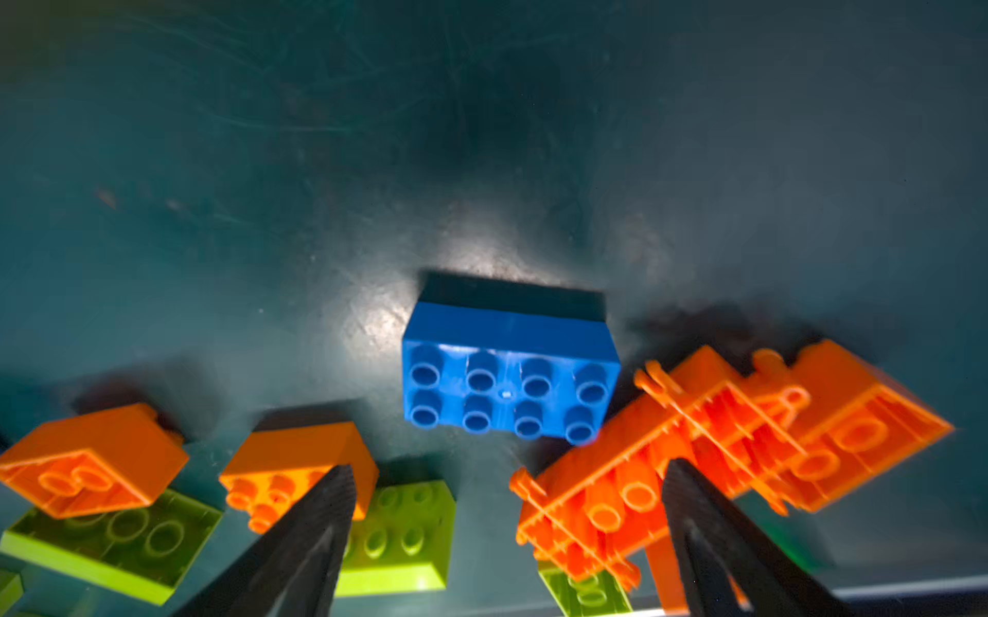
Moving straight along its axis, the tool tip reaches the level of the smaller blue brick located at [519, 374] after 1.7 centimeters.
The orange brick located at [101, 461] lies to the gripper's left.
Seen from the wrist camera, the smaller blue brick located at [519, 374] is offset from the fingertips by 0.8 centimeters to the right.
The estimated depth of the orange brick located at [101, 461] from the camera is 12.5 centimeters.
